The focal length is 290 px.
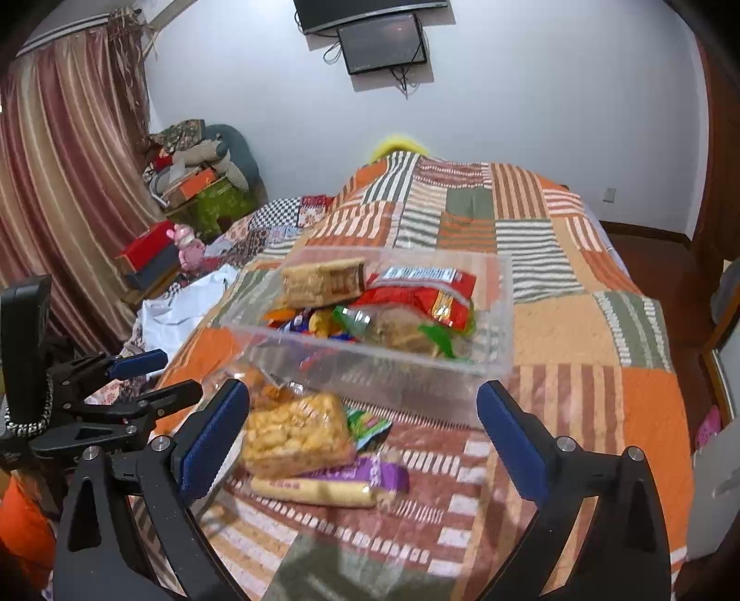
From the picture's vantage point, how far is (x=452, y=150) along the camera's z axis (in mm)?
1282

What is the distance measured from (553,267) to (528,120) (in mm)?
1224

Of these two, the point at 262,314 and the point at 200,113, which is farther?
the point at 200,113

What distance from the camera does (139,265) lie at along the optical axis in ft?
2.843

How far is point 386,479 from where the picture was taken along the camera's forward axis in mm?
163

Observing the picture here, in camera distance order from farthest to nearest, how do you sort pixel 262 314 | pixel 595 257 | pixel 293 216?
pixel 293 216 → pixel 595 257 → pixel 262 314

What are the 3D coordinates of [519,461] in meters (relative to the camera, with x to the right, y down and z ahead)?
(0.048, 0.047, 0.068)

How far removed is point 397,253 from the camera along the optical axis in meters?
0.307

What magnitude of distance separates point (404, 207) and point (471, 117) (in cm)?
103.9

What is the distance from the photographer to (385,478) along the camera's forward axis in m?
0.164

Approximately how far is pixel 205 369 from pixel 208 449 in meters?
0.298

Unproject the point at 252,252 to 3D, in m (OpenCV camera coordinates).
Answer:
(-0.420, -0.210, 1.026)

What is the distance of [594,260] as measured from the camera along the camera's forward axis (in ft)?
1.151

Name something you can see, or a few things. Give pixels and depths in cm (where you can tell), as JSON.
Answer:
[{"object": "purple-wrapped bar", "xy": [332, 486], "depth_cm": 16.1}, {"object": "wafer pack", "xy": [321, 281], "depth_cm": 24.5}, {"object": "red bag", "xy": [425, 291], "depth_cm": 24.0}, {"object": "pink toy", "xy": [186, 244], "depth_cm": 95.1}, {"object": "green packet", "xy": [367, 423], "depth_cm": 20.6}, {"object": "clear plastic bin", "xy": [499, 323]}]

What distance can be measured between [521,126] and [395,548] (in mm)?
1613

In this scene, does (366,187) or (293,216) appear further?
(293,216)

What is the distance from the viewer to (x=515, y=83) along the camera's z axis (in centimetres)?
90.8

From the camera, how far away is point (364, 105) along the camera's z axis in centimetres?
121.5
